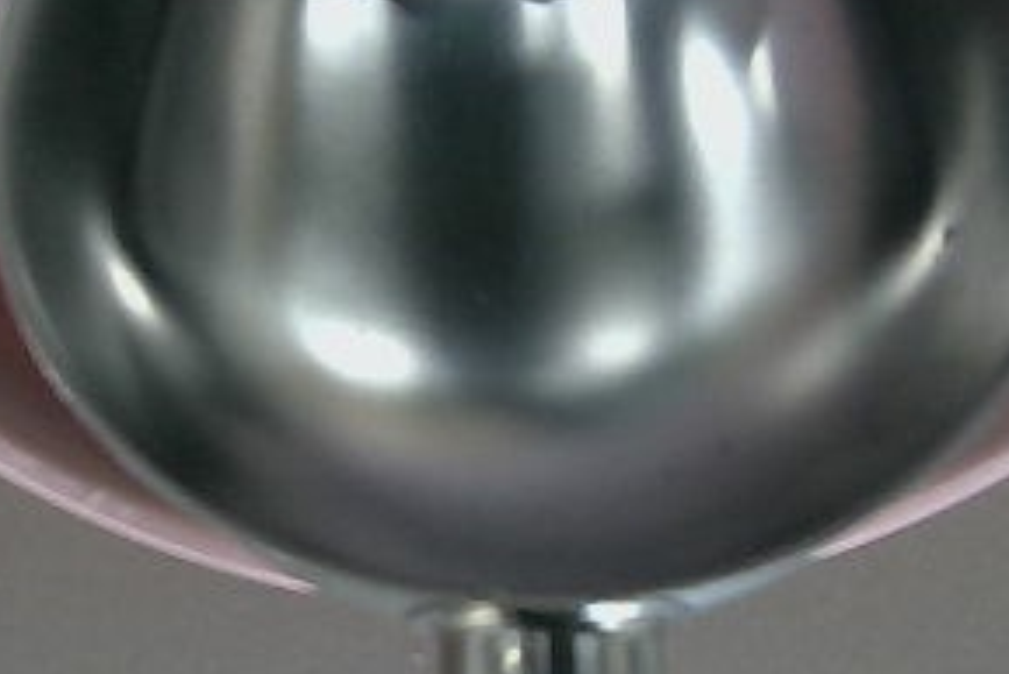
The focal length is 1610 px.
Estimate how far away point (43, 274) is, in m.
0.157
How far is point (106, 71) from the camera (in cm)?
16.3
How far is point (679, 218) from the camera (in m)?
0.171
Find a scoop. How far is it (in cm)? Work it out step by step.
Pixel: (539, 298)
Opposite edges: (68, 401), (989, 401)
Span in pixels = 989 - 68 = 921 px
Actual span ≈ 9.3 cm
Depth = focal length · actual span / span in pixels = 1610 · 9.3 / 921 = 16.3 cm
